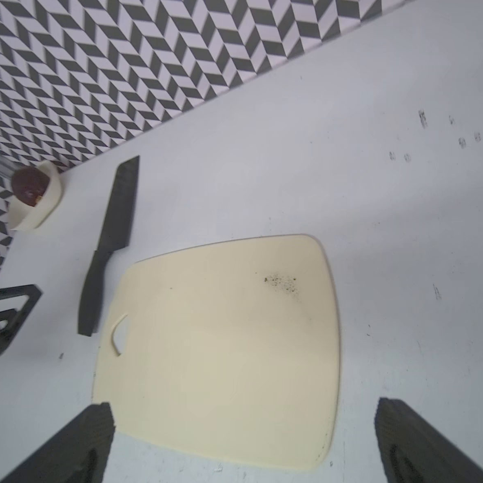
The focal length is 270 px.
Is the gripper currently to the right of the cream cutting board near [227, 347], so that it must move left?
[A] Yes
[B] No
[B] No
Do you know how far the fingertips are from the black knife near [115, 225]?
[A] 0.202 meters
[B] 0.366 meters
[B] 0.366 meters
tcp to the cream cutting board near [227, 347] along the approach axis, how far
[A] 0.061 meters
[B] 0.294 meters
[C] 0.134 meters
[C] 0.134 meters
